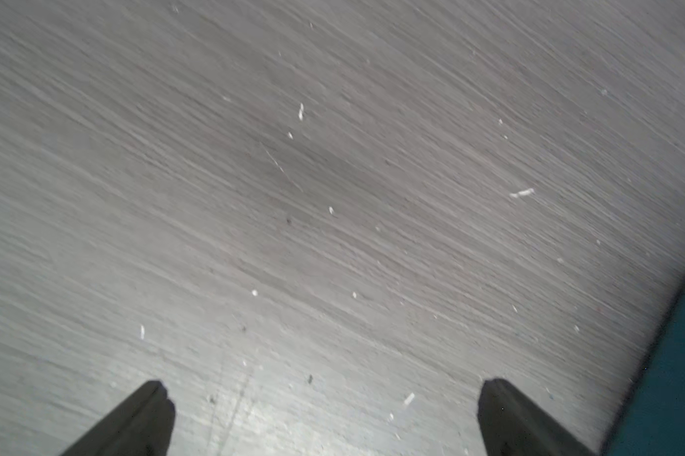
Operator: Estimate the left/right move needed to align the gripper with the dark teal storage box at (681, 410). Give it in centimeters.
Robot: right 26.2 centimeters
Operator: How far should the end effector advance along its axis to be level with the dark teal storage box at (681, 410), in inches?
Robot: 3.5 inches
